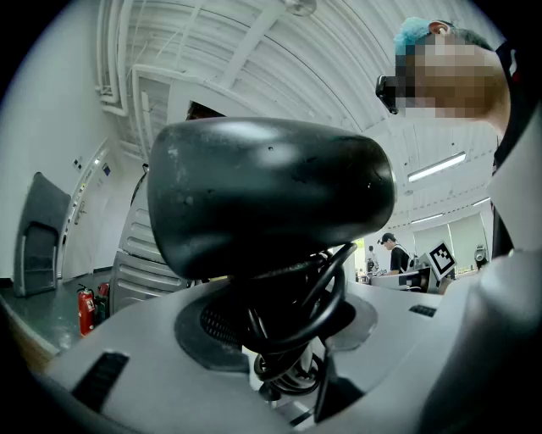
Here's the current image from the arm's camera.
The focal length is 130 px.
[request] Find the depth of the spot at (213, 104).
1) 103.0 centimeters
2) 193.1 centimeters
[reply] 1) 103.0 centimeters
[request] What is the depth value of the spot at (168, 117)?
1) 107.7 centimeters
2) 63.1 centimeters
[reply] 1) 107.7 centimeters
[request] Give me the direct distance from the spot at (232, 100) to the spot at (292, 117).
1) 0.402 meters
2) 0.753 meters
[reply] 2) 0.753 meters
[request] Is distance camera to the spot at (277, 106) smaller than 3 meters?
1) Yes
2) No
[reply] 1) Yes
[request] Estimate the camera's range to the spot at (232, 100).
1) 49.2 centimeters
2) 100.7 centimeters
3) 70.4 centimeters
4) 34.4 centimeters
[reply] 2) 100.7 centimeters
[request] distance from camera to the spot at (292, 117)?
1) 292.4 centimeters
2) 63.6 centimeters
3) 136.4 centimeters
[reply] 3) 136.4 centimeters
